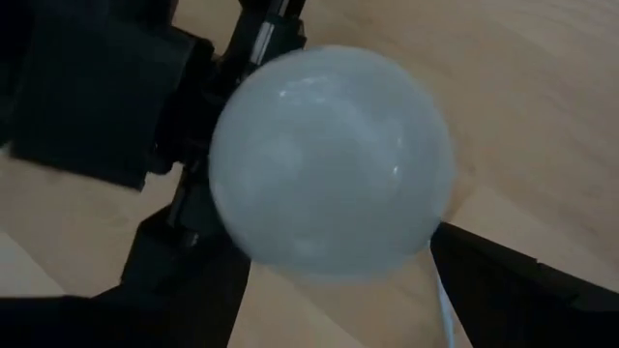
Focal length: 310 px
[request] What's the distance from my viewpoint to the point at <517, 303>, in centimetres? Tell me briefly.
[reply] Relative to the camera, the point at <517, 303> sits at a depth of 6.7 centimetres.
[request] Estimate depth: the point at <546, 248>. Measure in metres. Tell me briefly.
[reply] The range from the camera to the point at <546, 248> is 0.184 metres.
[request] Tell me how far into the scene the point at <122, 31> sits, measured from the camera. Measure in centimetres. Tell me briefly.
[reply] In camera coordinates, the point at <122, 31> has a depth of 8.1 centimetres.
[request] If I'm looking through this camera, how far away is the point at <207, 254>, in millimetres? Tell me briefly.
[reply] From where the picture was taken, the point at <207, 254> is about 77 millimetres away.
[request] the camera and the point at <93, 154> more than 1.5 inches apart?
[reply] yep
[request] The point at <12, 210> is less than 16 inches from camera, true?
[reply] yep
